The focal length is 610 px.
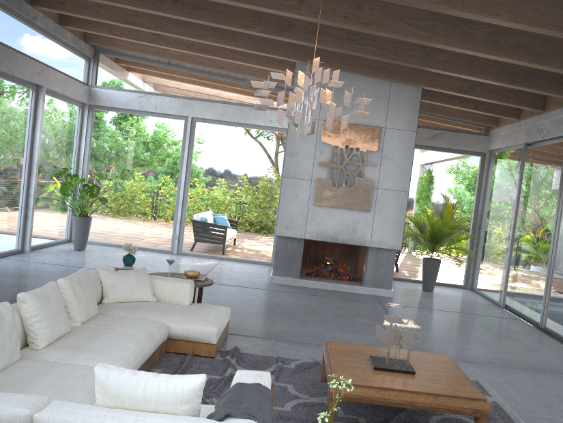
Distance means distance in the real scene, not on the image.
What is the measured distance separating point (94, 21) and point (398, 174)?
5585mm

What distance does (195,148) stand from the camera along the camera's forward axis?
11869 millimetres

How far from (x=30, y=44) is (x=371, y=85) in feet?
17.3

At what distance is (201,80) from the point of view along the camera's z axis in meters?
11.8

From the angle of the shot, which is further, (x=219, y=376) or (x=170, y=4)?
(x=170, y=4)

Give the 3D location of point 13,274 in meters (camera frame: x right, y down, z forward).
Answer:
(-3.49, 0.82, 8.06)

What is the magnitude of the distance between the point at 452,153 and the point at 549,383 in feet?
22.0

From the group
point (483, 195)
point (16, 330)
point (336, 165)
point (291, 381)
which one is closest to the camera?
point (16, 330)

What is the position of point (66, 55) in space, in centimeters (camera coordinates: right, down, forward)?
(-375, -273, 1080)

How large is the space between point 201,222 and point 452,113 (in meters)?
5.21

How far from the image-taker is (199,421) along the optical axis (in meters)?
2.59

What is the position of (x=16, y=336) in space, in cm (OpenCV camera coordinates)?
(-159, 75, 370)

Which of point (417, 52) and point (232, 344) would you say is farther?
point (417, 52)

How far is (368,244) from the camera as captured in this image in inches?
381

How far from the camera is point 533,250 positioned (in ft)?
29.9

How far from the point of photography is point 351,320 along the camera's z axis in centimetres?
755

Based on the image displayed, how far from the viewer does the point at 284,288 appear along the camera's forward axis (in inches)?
368

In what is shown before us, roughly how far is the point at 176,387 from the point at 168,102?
971 cm

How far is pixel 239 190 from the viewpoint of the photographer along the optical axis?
11864 millimetres

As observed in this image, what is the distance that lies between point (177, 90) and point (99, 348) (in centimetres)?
837

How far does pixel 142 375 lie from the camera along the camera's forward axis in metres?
2.71

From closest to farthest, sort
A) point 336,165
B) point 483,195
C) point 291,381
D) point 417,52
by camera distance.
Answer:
1. point 291,381
2. point 417,52
3. point 336,165
4. point 483,195
